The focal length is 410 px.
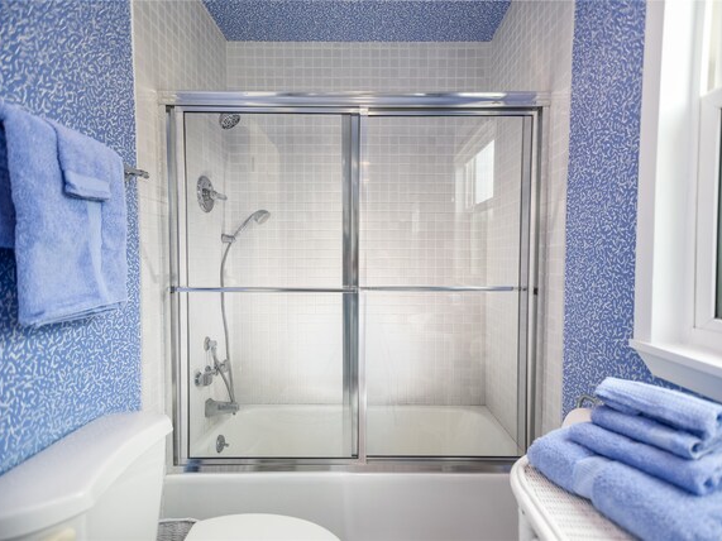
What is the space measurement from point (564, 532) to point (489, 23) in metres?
2.42

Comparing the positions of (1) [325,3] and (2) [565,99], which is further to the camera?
(1) [325,3]

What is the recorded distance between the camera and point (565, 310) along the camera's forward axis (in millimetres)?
1516

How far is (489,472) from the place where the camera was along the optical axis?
5.70 feet

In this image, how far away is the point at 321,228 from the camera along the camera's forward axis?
1.77m

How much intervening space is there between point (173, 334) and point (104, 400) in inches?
17.6

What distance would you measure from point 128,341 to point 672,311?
168 centimetres

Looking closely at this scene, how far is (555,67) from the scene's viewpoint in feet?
5.25

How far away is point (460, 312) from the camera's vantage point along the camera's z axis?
71.3 inches

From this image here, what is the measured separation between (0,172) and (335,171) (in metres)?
1.09

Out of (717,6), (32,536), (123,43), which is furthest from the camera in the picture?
(123,43)

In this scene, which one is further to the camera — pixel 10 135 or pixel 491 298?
pixel 491 298

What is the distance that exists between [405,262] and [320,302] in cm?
41

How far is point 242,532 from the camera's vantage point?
124cm

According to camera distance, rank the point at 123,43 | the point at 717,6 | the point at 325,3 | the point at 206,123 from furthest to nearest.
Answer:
1. the point at 325,3
2. the point at 206,123
3. the point at 123,43
4. the point at 717,6

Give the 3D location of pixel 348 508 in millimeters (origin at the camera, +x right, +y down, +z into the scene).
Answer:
(-50, 970, 1688)

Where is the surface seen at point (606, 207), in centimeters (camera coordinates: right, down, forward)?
(74, -19, 124)

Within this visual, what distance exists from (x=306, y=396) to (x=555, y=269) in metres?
1.19

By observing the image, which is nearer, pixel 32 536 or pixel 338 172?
pixel 32 536

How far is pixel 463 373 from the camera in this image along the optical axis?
1854 millimetres

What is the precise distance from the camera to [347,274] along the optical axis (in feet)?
5.80

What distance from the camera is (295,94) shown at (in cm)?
169

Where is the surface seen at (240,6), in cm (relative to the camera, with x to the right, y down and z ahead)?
(-62, -135, 214)
